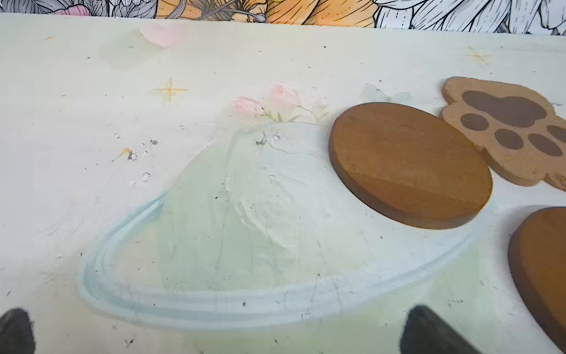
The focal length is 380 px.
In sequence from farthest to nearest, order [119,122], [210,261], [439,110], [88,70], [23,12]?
1. [23,12]
2. [439,110]
3. [88,70]
4. [119,122]
5. [210,261]

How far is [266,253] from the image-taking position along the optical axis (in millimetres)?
232

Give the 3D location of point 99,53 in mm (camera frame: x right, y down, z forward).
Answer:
(-177, -110, 331)

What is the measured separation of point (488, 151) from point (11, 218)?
0.34m

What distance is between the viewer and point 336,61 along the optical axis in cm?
38.6

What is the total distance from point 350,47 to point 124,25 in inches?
9.59

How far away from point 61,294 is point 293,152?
0.17 meters

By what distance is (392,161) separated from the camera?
0.947ft

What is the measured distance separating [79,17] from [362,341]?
1.256 ft

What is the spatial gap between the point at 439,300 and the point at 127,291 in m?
0.17

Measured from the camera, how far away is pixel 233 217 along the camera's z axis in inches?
9.62

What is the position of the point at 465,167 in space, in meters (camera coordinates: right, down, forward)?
(0.126, -0.010, 0.297)

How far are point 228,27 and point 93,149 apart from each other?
0.21 metres

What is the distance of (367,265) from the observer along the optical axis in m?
0.24

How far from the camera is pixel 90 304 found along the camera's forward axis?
19.3cm

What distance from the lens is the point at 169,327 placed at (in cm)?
19.5

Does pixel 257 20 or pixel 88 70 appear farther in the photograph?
pixel 257 20

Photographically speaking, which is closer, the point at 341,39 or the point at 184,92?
the point at 184,92

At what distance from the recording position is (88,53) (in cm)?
32.8

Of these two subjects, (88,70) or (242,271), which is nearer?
(242,271)

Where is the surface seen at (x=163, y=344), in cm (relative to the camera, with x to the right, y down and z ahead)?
(-6.0, 7.4, 19.1)

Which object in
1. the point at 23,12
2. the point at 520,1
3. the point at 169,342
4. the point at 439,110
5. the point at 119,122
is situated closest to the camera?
the point at 169,342

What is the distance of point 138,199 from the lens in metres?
0.24
